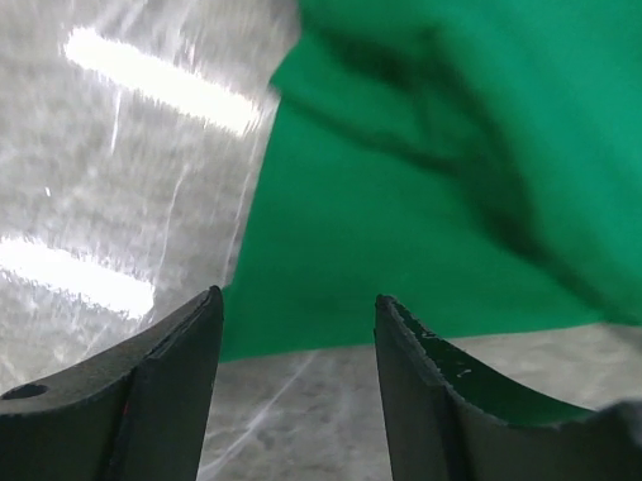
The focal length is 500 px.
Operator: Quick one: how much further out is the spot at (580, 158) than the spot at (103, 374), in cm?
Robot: 5.0
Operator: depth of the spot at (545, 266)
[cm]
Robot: 18.8
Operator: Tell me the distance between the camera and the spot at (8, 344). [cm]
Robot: 16.7
